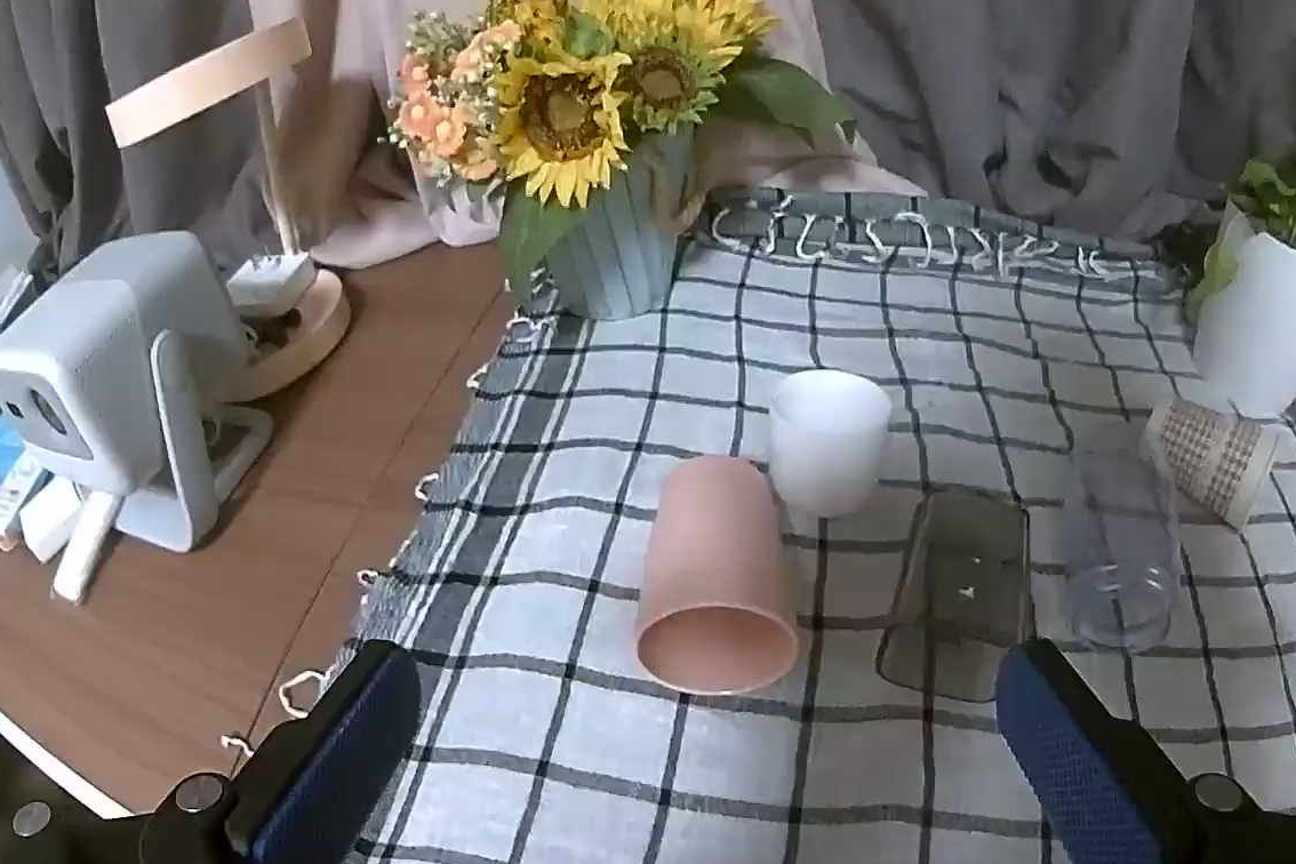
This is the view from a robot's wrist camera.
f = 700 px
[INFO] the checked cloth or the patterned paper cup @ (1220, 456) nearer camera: checked cloth
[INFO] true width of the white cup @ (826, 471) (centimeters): 6
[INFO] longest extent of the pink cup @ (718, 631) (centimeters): 12
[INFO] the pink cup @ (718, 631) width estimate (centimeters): 7
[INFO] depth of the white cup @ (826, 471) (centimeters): 38
